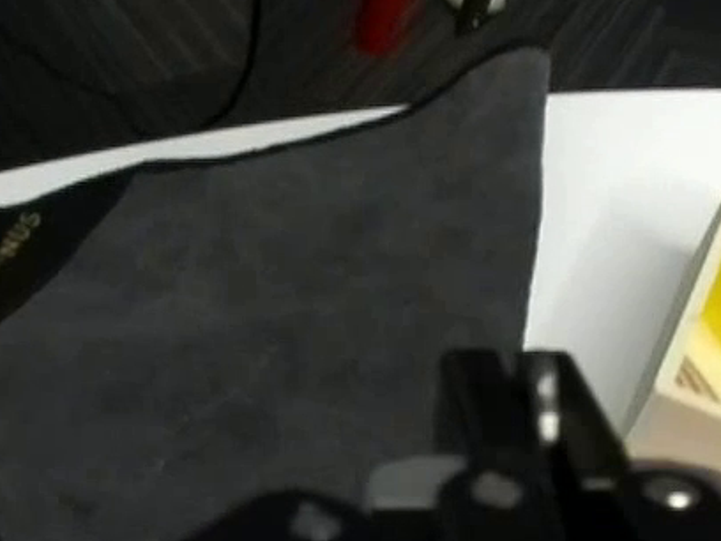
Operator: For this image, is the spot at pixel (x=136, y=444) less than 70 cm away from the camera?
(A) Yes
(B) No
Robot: A
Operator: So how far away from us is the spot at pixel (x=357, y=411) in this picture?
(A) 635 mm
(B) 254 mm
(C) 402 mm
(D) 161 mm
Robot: C
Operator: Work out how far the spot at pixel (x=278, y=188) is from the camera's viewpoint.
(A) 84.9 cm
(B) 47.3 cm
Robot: B
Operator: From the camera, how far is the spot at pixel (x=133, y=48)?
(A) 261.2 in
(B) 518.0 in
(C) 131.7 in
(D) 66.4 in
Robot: D
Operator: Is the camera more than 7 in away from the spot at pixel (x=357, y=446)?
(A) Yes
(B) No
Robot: A
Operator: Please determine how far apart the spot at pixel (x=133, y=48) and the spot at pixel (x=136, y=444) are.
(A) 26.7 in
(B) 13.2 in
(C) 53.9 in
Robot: C
